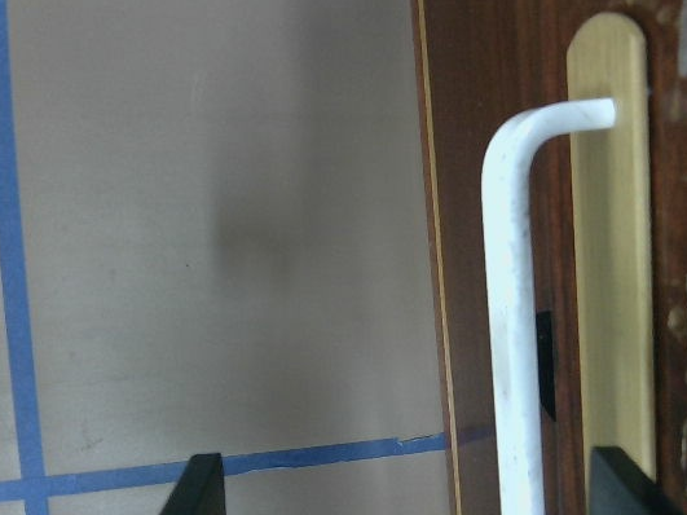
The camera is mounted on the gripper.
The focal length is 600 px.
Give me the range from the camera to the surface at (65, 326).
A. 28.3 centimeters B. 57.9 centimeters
A. 28.3 centimeters
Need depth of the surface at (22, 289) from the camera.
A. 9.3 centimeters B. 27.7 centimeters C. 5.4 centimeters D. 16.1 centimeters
B. 27.7 centimeters
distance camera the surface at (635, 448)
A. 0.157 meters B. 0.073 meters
A. 0.157 meters
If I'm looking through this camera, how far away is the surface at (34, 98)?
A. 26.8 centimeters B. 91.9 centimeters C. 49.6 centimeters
A. 26.8 centimeters
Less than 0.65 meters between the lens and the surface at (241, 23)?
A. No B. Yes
B. Yes
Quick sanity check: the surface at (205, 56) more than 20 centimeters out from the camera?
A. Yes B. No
A. Yes
